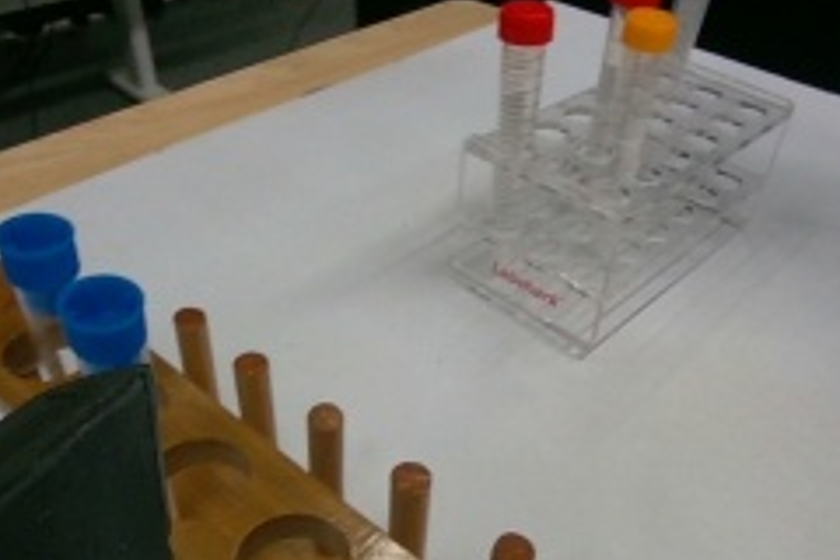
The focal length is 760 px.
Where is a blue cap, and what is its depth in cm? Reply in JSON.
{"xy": [99, 306], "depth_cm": 15.4}
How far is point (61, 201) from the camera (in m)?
0.390
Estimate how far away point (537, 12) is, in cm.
27.9
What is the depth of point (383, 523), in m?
0.263
